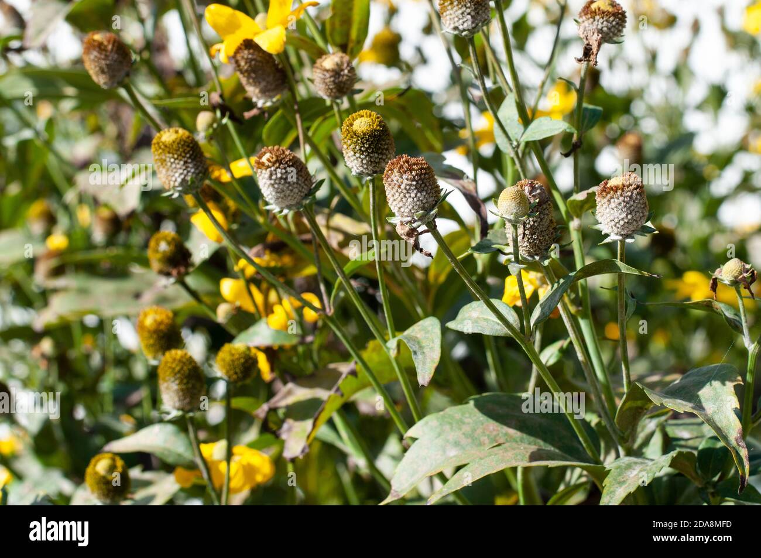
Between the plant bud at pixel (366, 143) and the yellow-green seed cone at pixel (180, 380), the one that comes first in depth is the plant bud.
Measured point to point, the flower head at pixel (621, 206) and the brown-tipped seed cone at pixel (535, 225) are 1 in apart.
